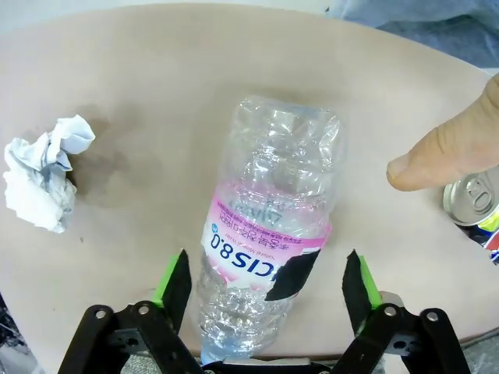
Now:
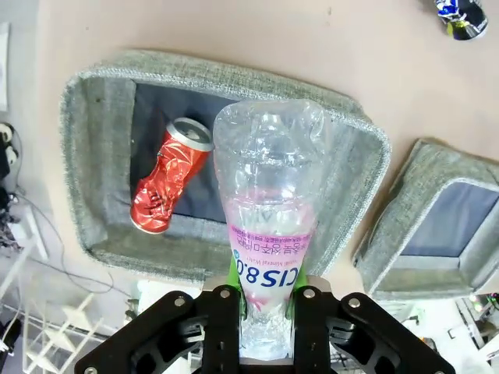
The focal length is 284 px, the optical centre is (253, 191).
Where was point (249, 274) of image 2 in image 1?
moved
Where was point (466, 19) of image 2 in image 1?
out of view
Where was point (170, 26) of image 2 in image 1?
hidden
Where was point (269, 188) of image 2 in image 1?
moved
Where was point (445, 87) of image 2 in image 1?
[479, 299]
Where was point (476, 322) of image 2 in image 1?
out of view
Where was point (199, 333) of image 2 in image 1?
on the gripper
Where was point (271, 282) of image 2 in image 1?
moved
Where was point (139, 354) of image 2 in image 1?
on the gripper
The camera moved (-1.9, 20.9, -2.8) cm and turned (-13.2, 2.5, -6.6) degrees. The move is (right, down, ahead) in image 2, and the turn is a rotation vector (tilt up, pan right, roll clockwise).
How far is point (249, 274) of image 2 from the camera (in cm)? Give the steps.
Same point in image 1: it moved, so can't triangulate
Estimated depth: about 11.2 cm
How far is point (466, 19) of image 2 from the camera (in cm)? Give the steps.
Same point in image 1: out of view, so can't triangulate
Estimated depth: about 18.3 cm
